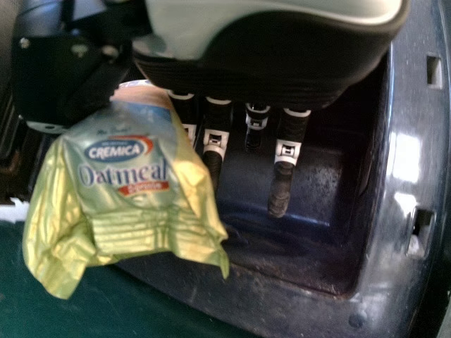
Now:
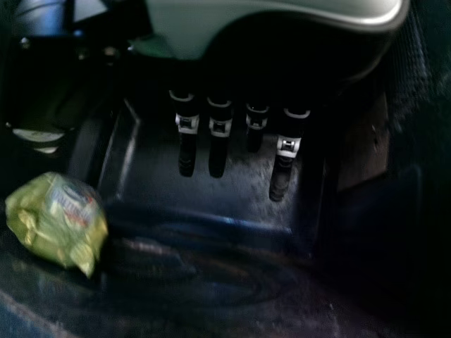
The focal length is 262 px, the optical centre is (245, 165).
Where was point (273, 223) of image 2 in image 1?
[316, 218]
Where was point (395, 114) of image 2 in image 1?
[374, 149]
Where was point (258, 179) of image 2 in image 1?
[307, 183]
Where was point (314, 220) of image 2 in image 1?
[348, 217]
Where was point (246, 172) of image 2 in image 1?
[298, 177]
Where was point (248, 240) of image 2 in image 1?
[295, 230]
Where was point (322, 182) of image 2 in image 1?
[356, 188]
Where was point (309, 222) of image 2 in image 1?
[343, 219]
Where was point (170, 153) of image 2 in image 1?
[239, 159]
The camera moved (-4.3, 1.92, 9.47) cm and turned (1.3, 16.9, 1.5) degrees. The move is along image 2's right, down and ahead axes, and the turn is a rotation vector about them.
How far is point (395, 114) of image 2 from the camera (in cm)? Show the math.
Same point in image 1: (374, 149)
Lens distortion: too large to triangulate
Depth by eye ~ 13.8 cm
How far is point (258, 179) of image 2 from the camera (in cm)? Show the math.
Same point in image 1: (307, 183)
Lens distortion: small
Without the rotation = (307, 183) rotated by (-1.3, -16.9, -1.5) degrees = (229, 188)
Parallax in x = 229 - 258 = -29 px
Pixels from centre = 229 - 245 = -16 px
Depth = (focal length * move right - pixels from centre * move ahead) / parallax = (262 * (-4.3) - (-16) * 9.47) / (-29) = (-1126.6 - (-151.52)) / (-29) = -975.08 / (-29) = 33.6 cm
